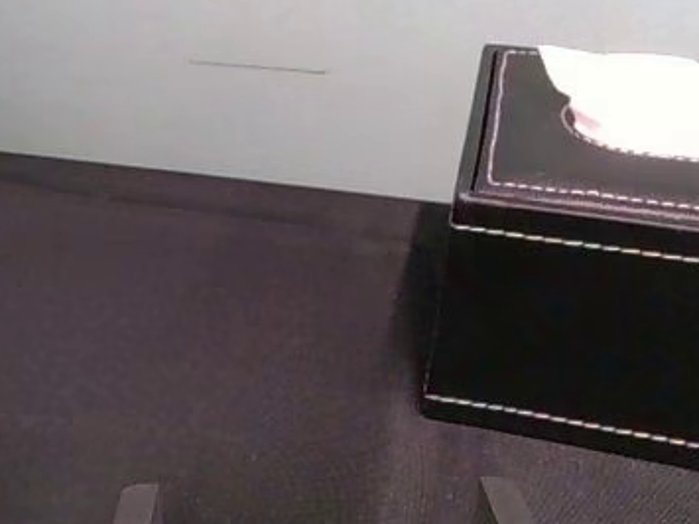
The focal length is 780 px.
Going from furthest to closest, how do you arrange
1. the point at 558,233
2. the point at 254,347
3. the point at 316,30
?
the point at 316,30, the point at 254,347, the point at 558,233

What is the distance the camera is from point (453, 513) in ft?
0.84

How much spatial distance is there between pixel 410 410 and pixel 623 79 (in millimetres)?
137

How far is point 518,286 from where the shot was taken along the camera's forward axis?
245mm

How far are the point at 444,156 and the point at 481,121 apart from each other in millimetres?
407

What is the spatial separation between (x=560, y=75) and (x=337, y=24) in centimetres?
38.9

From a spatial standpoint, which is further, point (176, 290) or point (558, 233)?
point (176, 290)

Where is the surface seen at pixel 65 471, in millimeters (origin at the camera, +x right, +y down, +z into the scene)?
(-98, 73, 259)

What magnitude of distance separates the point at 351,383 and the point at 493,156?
0.10m

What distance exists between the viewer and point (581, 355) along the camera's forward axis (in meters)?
0.26

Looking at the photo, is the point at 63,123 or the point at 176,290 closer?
the point at 176,290

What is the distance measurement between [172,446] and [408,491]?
0.08 metres

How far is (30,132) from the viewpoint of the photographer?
0.74 m

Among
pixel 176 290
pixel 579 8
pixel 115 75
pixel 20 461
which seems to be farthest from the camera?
pixel 115 75

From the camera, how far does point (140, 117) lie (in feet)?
2.32

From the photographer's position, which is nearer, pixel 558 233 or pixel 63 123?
pixel 558 233

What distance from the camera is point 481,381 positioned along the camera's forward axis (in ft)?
0.89

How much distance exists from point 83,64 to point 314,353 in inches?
19.19

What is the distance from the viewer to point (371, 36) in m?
0.62

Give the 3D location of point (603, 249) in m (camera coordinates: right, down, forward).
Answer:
(0.073, -0.004, 0.232)

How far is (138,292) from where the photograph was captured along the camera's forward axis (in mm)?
339

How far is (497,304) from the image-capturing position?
0.25 meters

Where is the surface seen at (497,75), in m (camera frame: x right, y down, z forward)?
(0.056, -0.072, 0.305)
